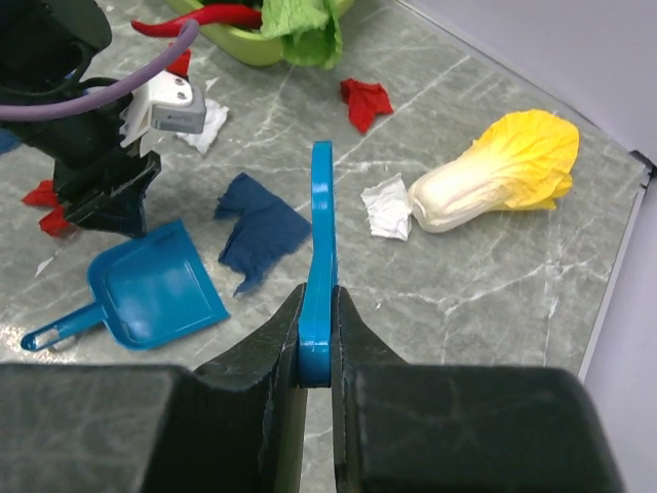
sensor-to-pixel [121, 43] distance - 53.3 cm
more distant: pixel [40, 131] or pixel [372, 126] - pixel [372, 126]
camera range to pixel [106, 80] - 33.2 cm
